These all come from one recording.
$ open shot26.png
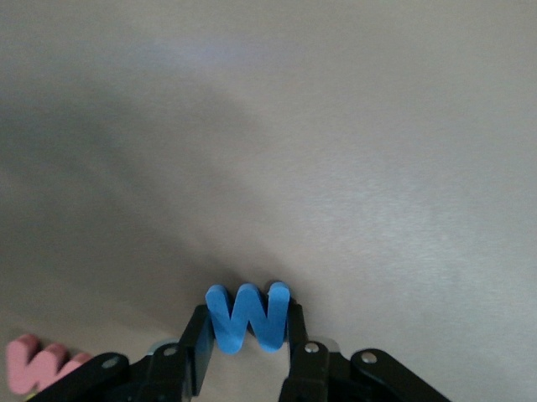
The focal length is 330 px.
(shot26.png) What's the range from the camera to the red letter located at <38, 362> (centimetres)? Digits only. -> 14.7
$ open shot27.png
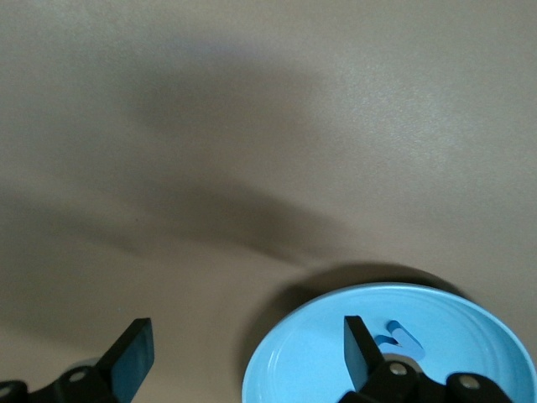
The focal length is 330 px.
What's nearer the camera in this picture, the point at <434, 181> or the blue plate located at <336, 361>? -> point at <434, 181>
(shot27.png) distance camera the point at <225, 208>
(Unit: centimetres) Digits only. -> 21.3
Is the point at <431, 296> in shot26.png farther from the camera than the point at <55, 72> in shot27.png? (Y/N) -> N
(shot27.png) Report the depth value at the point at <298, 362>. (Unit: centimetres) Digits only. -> 24.0
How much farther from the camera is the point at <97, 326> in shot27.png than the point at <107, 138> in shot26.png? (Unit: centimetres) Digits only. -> 10.2
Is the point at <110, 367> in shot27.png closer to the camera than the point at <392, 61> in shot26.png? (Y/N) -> Y
